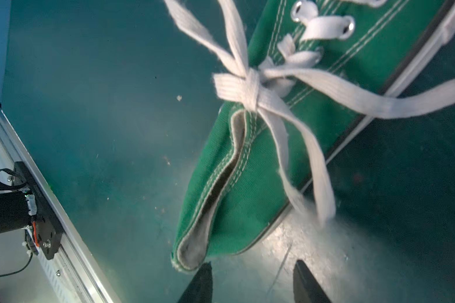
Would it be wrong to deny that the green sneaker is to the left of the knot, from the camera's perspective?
No
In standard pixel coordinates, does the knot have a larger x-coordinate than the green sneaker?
No
